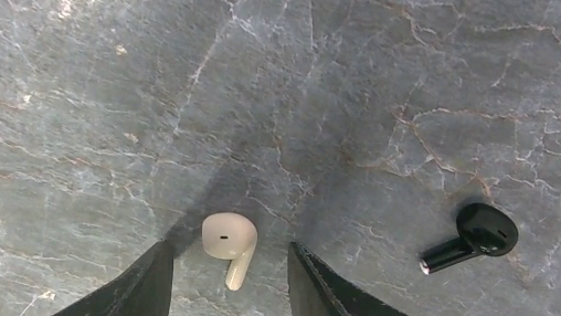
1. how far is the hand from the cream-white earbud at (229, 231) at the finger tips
~0.4 inches
